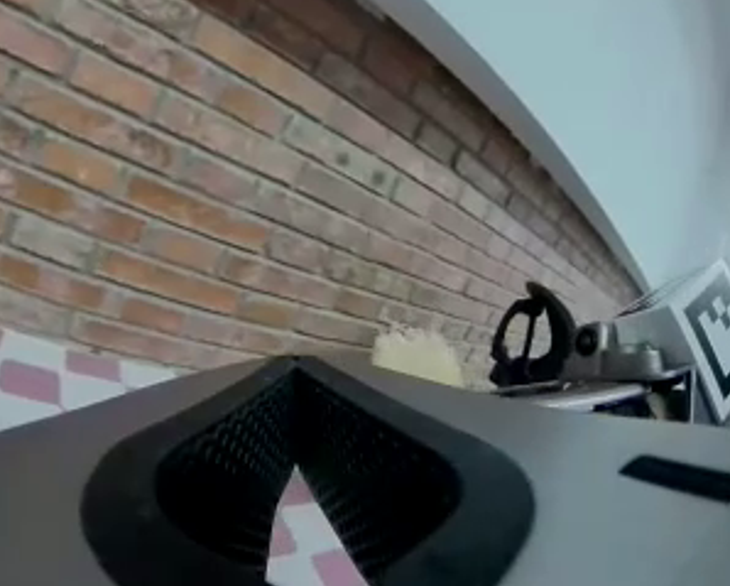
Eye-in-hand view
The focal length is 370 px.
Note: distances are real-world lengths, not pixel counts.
> What's the spatial distance between point [420, 6] and point [346, 148]? Round it. Answer in a sentence.
The real-world distance between point [420, 6] and point [346, 148] is approximately 25 cm.
> Is point [214, 150] less than 30 cm from the camera? Write 1 for yes and 0 for no.
0
> distance point [469, 261] and point [214, 150]
Round it. Answer in a sentence.
The real-world distance between point [469, 261] and point [214, 150] is approximately 66 cm.
> how about point [576, 219], is it farther than 70 cm from the camera
Write 1 for yes and 0 for no.
1
> Let me know the depth of point [327, 467]. Round it. Answer in a sentence.
Seen from the camera, point [327, 467] lies at a depth of 11 cm.
> How far away from the viewer does point [469, 261] sit? Round it. Answer in a sentence.
Relative to the camera, point [469, 261] sits at a depth of 91 cm.
